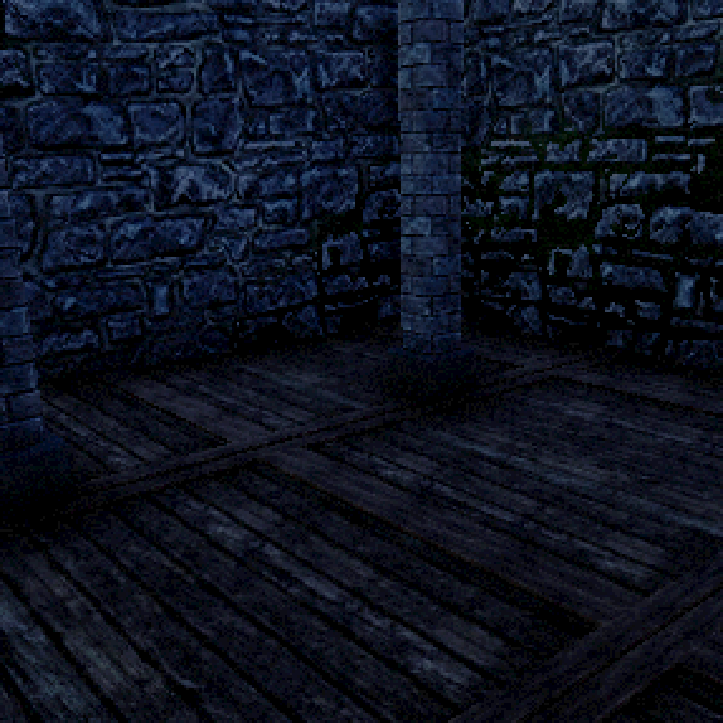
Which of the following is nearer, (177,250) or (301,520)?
(301,520)

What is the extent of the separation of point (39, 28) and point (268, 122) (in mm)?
2232

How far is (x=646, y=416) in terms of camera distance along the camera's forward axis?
593 centimetres

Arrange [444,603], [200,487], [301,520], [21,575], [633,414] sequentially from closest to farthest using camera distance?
1. [444,603]
2. [21,575]
3. [301,520]
4. [200,487]
5. [633,414]

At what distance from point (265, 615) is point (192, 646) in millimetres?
340

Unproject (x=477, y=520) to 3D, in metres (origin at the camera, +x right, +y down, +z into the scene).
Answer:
(0.64, 0.86, 4.31)

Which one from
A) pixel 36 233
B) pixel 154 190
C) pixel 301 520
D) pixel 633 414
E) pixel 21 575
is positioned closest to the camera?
pixel 21 575

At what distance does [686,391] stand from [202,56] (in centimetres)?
532

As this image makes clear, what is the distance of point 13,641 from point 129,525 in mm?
1114

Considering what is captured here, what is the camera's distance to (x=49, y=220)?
7.13 metres

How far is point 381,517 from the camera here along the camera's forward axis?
4313mm

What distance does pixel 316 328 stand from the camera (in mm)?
9056

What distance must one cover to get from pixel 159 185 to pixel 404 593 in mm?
5306

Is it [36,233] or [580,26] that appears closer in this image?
[36,233]

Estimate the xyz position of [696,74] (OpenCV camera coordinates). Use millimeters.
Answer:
(2904, -2469, 6904)

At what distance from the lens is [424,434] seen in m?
5.70

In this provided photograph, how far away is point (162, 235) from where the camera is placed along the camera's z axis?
7777mm

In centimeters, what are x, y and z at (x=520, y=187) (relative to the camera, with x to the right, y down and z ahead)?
(172, -185, 865)

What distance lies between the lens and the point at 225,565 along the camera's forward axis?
12.8ft

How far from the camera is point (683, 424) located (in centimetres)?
573

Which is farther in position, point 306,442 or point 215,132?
point 215,132

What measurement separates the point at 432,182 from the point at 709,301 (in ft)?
9.58

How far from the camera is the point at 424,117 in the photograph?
235 inches
